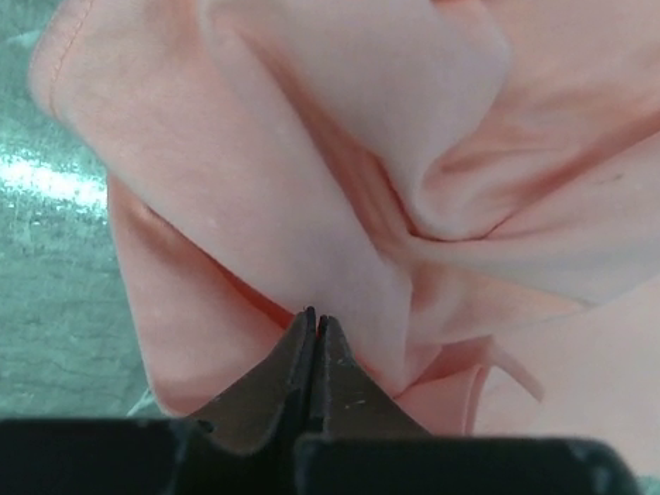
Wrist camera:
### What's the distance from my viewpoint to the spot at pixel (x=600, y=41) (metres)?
0.191

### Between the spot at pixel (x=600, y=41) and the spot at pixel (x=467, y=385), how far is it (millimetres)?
131

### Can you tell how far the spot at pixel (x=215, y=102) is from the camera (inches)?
5.8

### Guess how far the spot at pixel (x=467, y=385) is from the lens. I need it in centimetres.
20.0

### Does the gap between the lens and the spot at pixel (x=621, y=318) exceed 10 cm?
Yes.

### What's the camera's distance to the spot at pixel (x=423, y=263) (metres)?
0.174

